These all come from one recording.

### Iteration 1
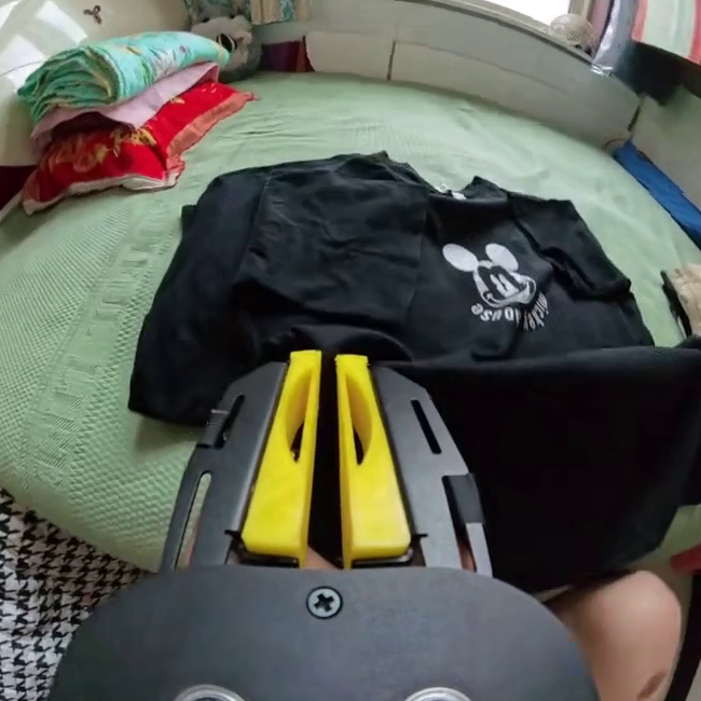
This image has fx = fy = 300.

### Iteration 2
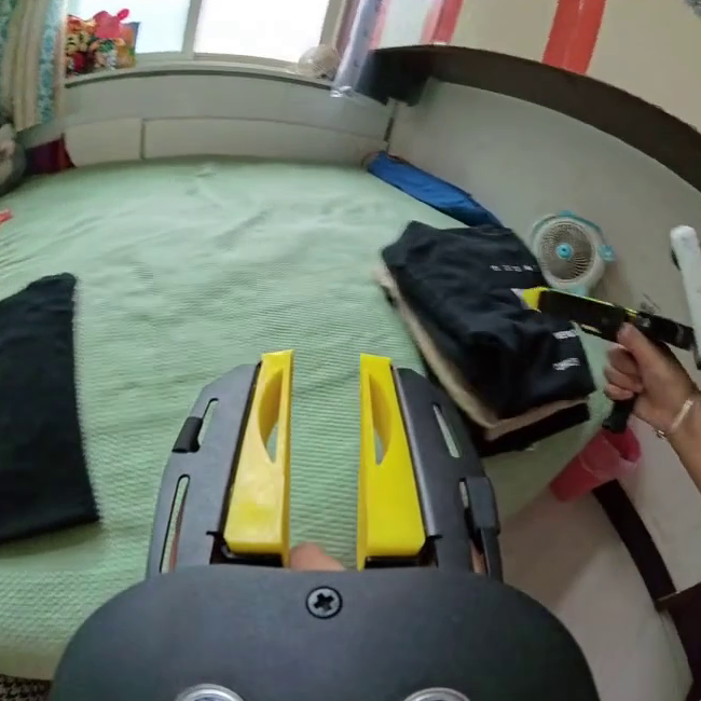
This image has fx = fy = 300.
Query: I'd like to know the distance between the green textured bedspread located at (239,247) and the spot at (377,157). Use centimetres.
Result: 144.4 centimetres
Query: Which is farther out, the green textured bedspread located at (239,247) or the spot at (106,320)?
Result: The green textured bedspread located at (239,247)
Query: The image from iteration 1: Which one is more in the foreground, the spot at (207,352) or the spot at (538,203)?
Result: The spot at (207,352)
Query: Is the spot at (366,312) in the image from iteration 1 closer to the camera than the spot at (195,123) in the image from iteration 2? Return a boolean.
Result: True
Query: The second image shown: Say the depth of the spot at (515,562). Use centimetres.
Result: 84.0 centimetres
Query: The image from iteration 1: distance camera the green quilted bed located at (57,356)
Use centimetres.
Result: 27.0 centimetres
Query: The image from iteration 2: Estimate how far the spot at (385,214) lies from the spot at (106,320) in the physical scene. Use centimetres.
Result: 100.9 centimetres
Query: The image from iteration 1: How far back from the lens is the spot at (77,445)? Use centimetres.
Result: 22.8 centimetres
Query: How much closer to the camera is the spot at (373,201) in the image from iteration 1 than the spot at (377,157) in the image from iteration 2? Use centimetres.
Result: 130.7 centimetres
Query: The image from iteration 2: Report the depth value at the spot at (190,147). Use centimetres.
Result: 129.6 centimetres
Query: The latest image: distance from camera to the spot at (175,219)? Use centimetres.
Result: 73.4 centimetres
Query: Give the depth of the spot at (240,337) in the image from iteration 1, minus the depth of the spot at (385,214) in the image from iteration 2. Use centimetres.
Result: -83.3 centimetres
